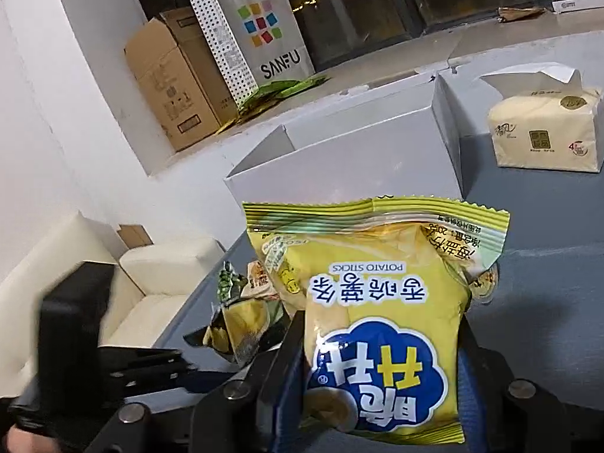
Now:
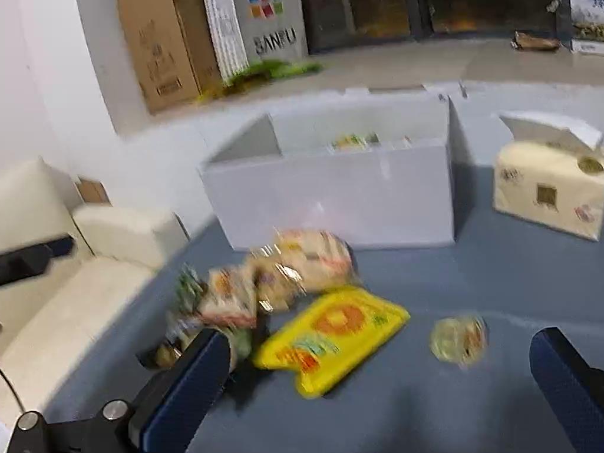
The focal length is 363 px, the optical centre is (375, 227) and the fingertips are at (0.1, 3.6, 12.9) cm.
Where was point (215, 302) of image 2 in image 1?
[251, 286]
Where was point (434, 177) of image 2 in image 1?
[430, 141]
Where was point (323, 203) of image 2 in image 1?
[339, 188]
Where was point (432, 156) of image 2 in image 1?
[422, 121]
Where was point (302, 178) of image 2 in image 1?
[314, 166]
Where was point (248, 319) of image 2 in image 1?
[279, 293]
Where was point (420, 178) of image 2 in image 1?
[418, 145]
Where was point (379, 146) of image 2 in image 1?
[376, 123]
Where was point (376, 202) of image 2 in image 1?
[383, 174]
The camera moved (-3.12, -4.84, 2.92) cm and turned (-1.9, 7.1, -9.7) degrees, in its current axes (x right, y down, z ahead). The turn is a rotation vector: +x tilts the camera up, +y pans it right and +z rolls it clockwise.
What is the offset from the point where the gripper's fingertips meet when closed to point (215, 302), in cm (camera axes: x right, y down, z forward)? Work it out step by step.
Same point in image 1: (251, 286)
Lens distortion: too large to triangulate
Depth ~ 31.9 cm
Right of the camera ~ -15.4 cm
Down from the camera ~ 7.1 cm
Offset = (right, down, depth) - fingertips = (-15.4, 7.1, 31.9) - (0.1, 3.6, 12.9) = (-15.5, 3.5, 19.0) cm
If I closed now, would that point be between the fingertips? no
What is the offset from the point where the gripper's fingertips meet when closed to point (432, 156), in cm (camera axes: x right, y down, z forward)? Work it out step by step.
Same point in image 1: (422, 121)
Lens distortion: too large to triangulate
Depth ~ 33.0 cm
Right of the camera = (x - centre x) * depth / focal length = (432 - 375) * 33.0 / 363 = 5.2 cm
Down from the camera = (y - centre y) * depth / focal length = (156 - 227) * 33.0 / 363 = -6.5 cm
Offset = (right, down, depth) - fingertips = (5.2, -6.5, 33.0) - (0.1, 3.6, 12.9) = (5.1, -10.1, 20.1) cm
If I closed now, would that point be between the fingertips? no
